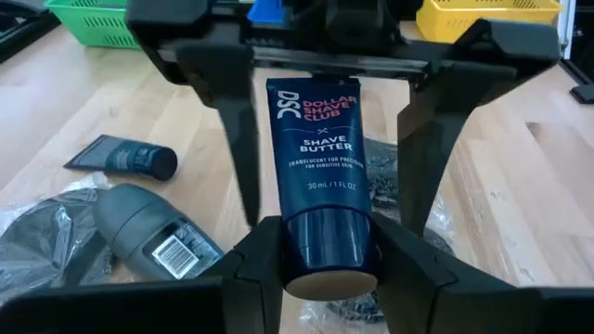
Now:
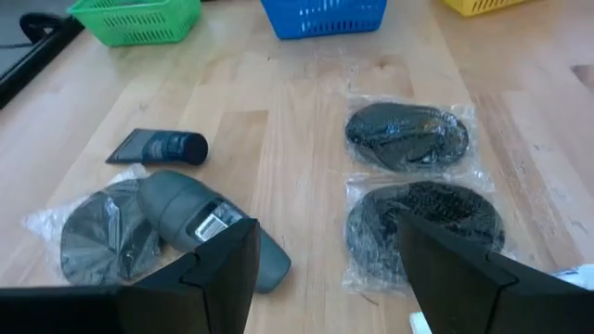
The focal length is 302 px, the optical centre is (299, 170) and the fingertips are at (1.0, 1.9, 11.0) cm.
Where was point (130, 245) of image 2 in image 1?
[78, 261]
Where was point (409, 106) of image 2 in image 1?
[381, 143]
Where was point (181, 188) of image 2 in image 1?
[143, 205]
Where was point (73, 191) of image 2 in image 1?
[21, 195]
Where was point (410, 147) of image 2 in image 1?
[379, 182]
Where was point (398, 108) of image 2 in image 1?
[371, 143]
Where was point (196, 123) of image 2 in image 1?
[168, 137]
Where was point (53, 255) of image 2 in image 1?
out of view
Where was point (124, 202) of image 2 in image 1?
[78, 213]
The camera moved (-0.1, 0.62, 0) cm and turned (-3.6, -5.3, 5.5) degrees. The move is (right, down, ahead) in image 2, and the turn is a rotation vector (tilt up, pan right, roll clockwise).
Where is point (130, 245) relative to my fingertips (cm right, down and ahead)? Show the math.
Same point in image 1: (78, 261)
Lens distortion: small
Corrected for the turn = (78, 261) rotated by (3.6, 5.3, -5.5) degrees = (130, 254)
Shift in y = 254 - 245 = 9 px, too small to triangulate
Estimated depth ≈ 20.0 cm
Right of the camera = (x - centre x) × depth / focal length = (130 - 299) × 20.0 / 302 = -11.2 cm
Down from the camera = (y - centre y) × depth / focal length = (245 - 170) × 20.0 / 302 = 5.0 cm
From the fingertips = (right, down, depth) - fingertips = (-11.2, 5.0, 20.0) - (1.0, 1.9, 11.0) = (-12.2, 3.1, 9.0) cm
Is that point where the fingertips would close? no
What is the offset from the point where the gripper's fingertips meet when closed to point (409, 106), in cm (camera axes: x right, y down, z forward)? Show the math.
Same point in image 1: (381, 143)
Lens distortion: small
Corrected for the turn = (381, 143) rotated by (3.6, 5.3, -5.5) degrees = (409, 113)
Shift in y = 113 - 106 = 7 px, too small to triangulate
Estimated depth ≈ 25.9 cm
Right of the camera = (x - centre x) × depth / focal length = (409 - 299) × 25.9 / 302 = 9.4 cm
Down from the camera = (y - centre y) × depth / focal length = (106 - 170) × 25.9 / 302 = -5.5 cm
From the fingertips = (right, down, depth) - fingertips = (9.4, -5.5, 25.9) - (1.0, 1.9, 11.0) = (8.4, -7.4, 14.9) cm
Is that point where the fingertips would close? no
